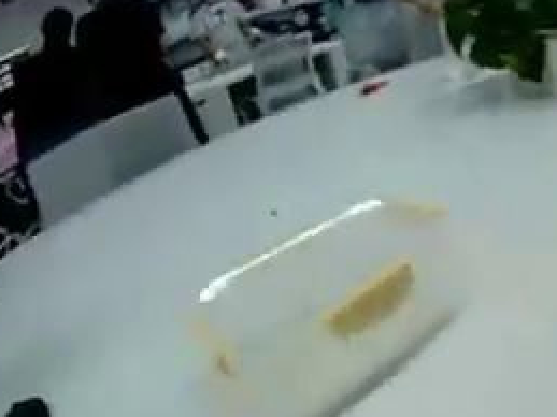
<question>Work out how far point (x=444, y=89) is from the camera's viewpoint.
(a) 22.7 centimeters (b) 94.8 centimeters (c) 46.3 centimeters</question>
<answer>b</answer>
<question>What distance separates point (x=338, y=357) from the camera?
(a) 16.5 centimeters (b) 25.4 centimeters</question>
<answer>b</answer>
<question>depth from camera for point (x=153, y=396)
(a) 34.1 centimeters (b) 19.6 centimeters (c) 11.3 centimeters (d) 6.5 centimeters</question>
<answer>a</answer>
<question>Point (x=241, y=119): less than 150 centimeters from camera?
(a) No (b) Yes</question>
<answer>a</answer>
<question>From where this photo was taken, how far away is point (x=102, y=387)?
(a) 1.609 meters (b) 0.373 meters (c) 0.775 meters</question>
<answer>b</answer>
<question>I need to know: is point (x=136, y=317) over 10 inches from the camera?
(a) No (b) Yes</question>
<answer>b</answer>
